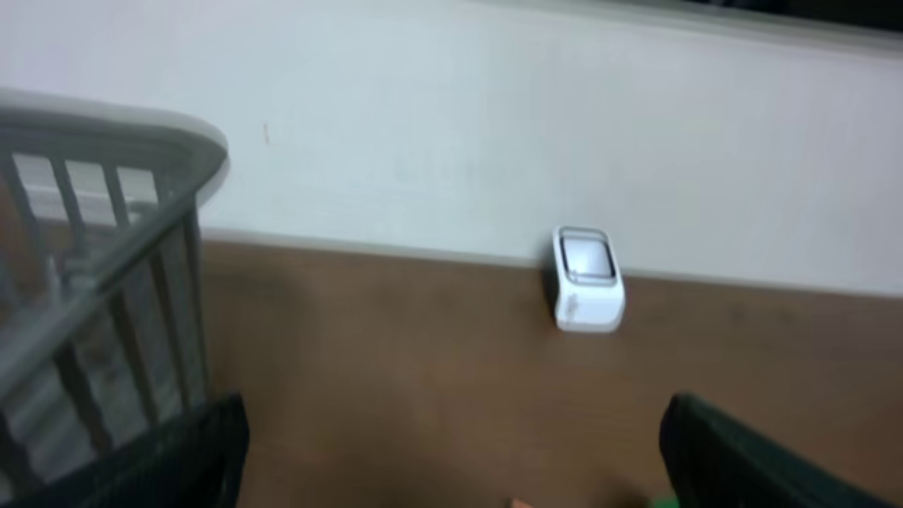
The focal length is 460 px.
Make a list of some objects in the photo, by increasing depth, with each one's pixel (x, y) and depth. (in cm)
gray plastic basket: [102, 343], 21.0 cm
white plastic box: [590, 291], 57.0 cm

